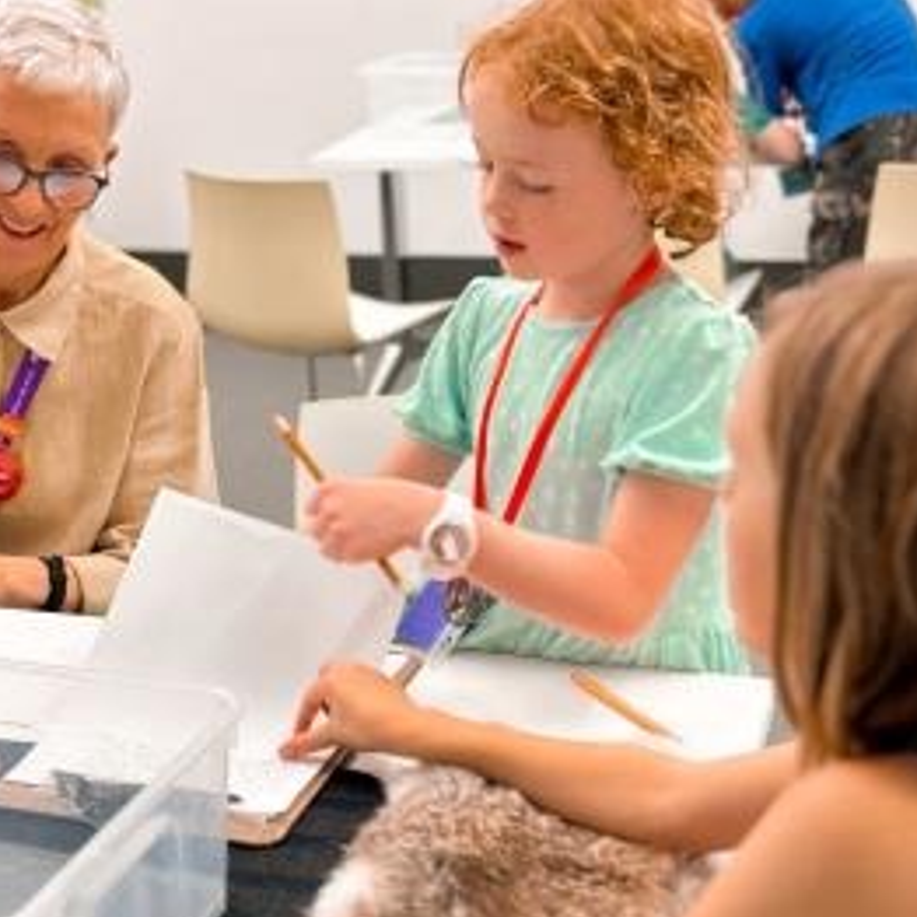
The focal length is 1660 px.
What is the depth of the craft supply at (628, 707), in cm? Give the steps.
Opposite edges: (571, 672), (670, 740)
True span ≈ 9.5 cm
Apparent span = √((670 - 571)² + (740 - 672)²) = 120 px
Depth = focal length · true span / apparent span = 1660 · 9.5 / 120 = 131.4 cm
